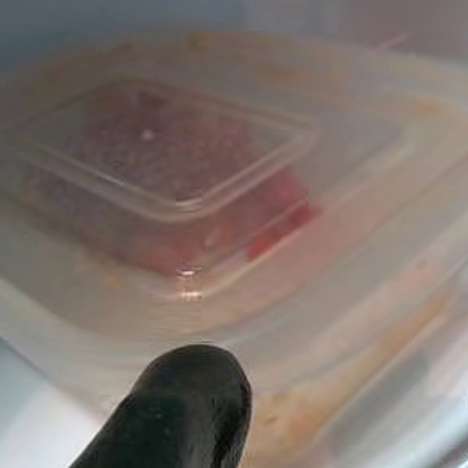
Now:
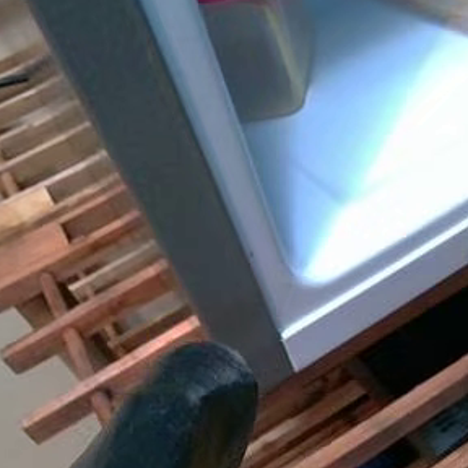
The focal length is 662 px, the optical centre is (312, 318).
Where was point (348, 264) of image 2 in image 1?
out of view
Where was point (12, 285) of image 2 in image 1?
out of view
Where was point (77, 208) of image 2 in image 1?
out of view
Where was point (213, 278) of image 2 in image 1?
out of view
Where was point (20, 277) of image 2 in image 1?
out of view
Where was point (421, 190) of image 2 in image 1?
out of view
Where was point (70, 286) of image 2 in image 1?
out of view
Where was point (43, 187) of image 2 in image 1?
out of view
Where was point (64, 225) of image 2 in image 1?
out of view
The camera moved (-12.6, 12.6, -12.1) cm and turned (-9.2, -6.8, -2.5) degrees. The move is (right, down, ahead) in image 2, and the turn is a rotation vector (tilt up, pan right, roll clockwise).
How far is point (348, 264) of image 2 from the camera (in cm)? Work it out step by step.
Same point in image 1: out of view, so can't triangulate
Depth by eye ≈ 24.8 cm
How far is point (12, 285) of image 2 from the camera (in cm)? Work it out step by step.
Same point in image 1: out of view, so can't triangulate
Depth by eye ≈ 33.0 cm
